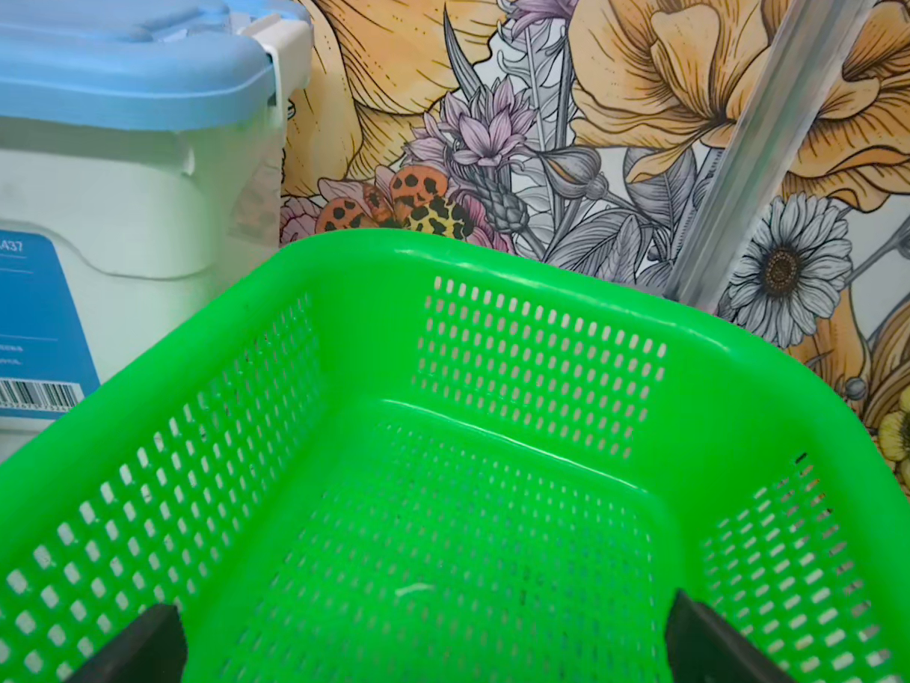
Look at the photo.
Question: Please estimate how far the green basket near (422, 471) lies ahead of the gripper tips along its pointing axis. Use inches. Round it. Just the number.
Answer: 6

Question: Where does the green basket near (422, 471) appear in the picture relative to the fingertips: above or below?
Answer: Above

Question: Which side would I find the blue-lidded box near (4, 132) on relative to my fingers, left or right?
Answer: left

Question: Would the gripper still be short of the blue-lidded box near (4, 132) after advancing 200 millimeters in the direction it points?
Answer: No

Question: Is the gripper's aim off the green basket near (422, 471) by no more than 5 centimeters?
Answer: No

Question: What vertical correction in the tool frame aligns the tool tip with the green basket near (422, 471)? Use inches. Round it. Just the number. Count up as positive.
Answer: -4

